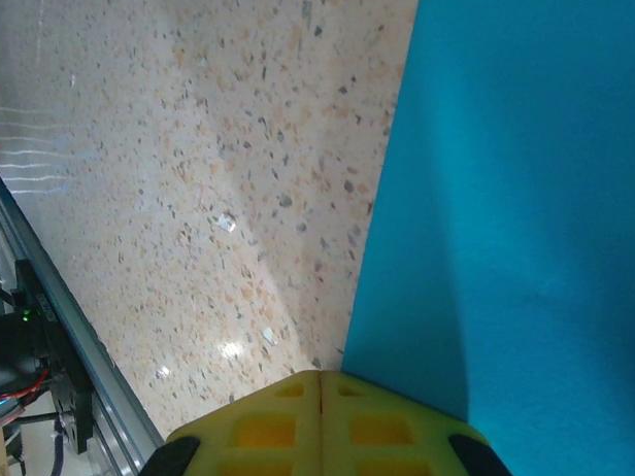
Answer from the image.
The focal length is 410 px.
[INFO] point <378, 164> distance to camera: 0.077 m
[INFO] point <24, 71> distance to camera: 0.290 m
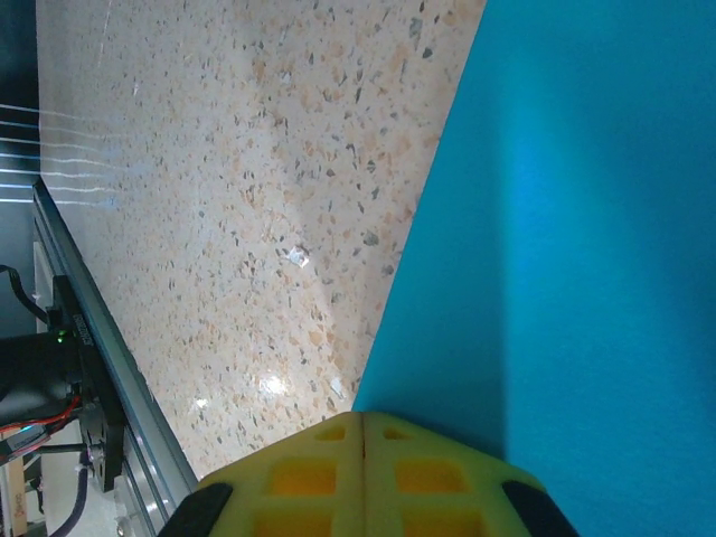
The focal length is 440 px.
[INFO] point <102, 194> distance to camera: 0.275 m
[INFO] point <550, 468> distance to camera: 0.067 m
